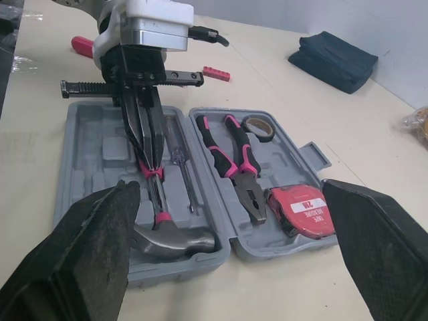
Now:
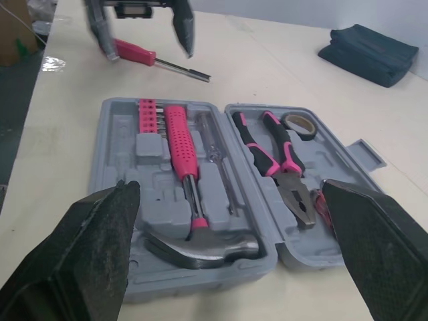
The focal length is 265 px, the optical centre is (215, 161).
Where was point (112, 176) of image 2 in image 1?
[80, 180]
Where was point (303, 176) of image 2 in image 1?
[259, 176]
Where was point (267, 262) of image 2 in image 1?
[221, 255]
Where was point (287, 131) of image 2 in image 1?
[247, 134]
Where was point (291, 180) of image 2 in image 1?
[247, 181]
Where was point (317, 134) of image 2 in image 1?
[274, 136]
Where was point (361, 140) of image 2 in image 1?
[311, 143]
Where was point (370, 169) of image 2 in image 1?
[317, 169]
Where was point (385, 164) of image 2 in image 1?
[330, 165]
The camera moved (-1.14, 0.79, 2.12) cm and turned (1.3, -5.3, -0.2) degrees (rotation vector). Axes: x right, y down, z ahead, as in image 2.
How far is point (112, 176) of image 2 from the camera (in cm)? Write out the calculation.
In image 1: (80, 180)
Lens distortion: small
Without the rotation = (80, 180) rotated by (-1.3, 5.3, 0.2) degrees = (109, 185)
Parallax in y = 185 − 176 = 9 px, too small to triangulate
Estimated depth ≈ 19.9 cm
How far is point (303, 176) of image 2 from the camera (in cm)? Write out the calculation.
In image 1: (259, 176)
Lens distortion: small
Without the rotation = (259, 176) rotated by (-1.3, 5.3, 0.2) degrees = (285, 183)
Parallax in x = 285 − 303 = -18 px
Pixels from centre = 285 − 215 = 70 px
Depth = (focal length × move right − pixels from centre × move ahead) / parallax = (265 × (-1.14) − 70 × 2.12) / (-18) = (-302.1 − 148.4) / (-18) = -450.5 / (-18) = 25.0 cm
